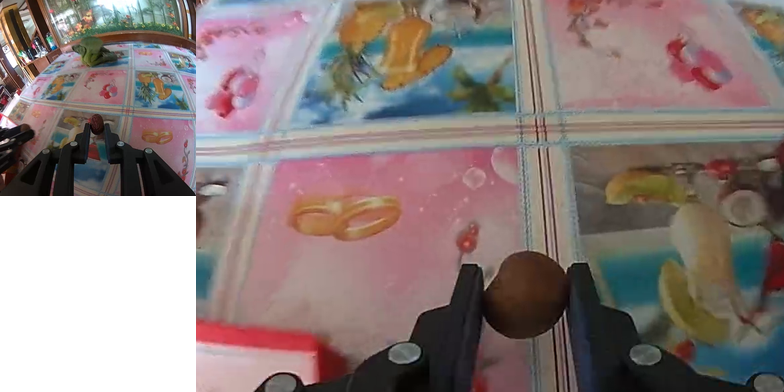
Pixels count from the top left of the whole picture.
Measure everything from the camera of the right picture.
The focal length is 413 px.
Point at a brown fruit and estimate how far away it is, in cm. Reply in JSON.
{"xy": [526, 294], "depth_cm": 11.0}
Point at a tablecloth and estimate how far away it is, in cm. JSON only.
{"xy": [406, 229], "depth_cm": 16.2}
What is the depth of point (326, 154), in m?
0.183
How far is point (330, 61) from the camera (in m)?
0.223
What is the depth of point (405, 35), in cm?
23.5
